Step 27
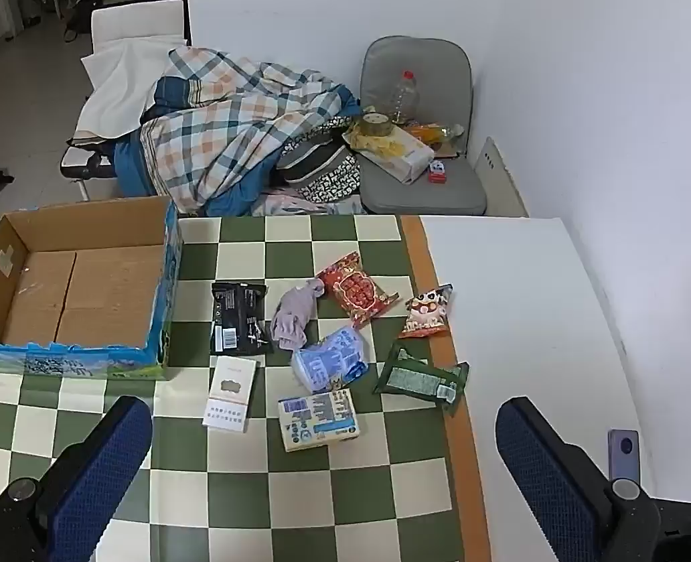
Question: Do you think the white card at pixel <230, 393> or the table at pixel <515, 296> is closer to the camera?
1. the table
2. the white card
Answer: 2. the white card

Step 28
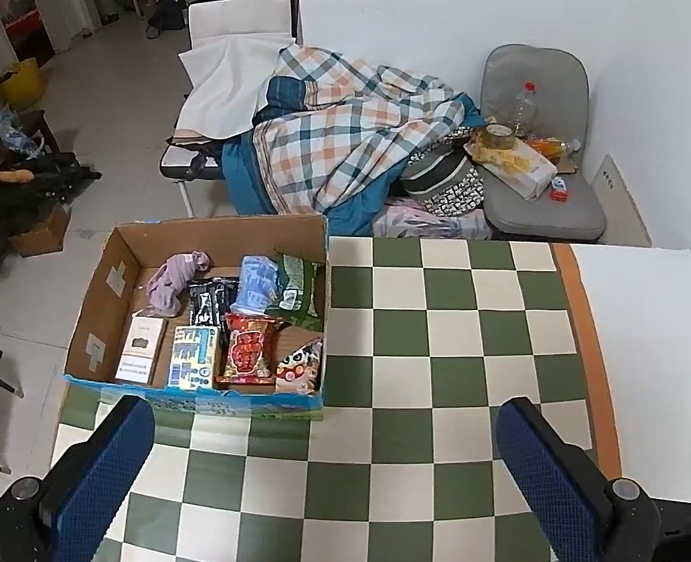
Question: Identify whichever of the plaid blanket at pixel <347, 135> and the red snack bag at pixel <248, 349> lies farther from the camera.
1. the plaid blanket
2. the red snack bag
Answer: 1. the plaid blanket

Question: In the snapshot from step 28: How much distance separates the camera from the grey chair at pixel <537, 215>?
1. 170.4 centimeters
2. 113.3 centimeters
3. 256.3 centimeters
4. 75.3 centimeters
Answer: 2. 113.3 centimeters

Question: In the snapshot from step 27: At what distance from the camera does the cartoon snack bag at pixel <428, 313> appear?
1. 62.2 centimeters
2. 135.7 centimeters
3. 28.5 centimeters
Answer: 1. 62.2 centimeters

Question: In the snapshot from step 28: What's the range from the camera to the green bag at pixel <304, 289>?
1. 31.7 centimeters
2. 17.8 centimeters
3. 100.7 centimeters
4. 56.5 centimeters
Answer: 4. 56.5 centimeters

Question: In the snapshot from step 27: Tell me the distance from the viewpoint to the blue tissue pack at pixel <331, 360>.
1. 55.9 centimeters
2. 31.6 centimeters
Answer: 1. 55.9 centimeters

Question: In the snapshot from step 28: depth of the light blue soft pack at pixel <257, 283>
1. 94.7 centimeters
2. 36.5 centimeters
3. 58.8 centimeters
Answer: 3. 58.8 centimeters

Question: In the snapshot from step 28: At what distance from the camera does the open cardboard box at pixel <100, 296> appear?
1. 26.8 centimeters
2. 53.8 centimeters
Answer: 2. 53.8 centimeters

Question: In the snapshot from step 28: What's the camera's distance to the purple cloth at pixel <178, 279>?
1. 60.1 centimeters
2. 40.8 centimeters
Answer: 1. 60.1 centimeters

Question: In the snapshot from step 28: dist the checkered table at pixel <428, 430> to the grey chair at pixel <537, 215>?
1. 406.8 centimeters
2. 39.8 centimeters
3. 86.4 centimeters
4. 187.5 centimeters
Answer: 3. 86.4 centimeters

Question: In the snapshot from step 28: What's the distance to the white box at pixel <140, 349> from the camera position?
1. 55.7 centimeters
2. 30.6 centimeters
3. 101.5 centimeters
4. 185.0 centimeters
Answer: 1. 55.7 centimeters

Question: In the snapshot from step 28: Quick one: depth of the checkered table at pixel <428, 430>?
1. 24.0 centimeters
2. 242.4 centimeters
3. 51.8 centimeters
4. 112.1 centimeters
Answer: 3. 51.8 centimeters

